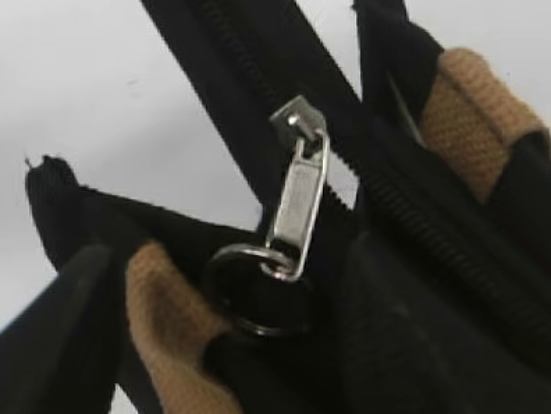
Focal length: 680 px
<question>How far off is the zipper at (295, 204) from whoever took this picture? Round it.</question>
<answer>12 centimeters.</answer>
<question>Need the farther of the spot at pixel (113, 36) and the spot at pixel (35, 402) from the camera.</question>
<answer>The spot at pixel (113, 36).</answer>
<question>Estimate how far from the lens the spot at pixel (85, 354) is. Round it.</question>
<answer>10 centimeters.</answer>
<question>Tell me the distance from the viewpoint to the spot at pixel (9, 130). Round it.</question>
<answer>38 centimeters.</answer>
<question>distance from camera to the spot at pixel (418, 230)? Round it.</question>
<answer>12 centimeters.</answer>
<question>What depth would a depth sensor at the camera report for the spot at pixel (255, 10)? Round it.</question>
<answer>12 centimeters.</answer>
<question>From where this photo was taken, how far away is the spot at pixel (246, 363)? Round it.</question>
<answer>12 centimeters.</answer>
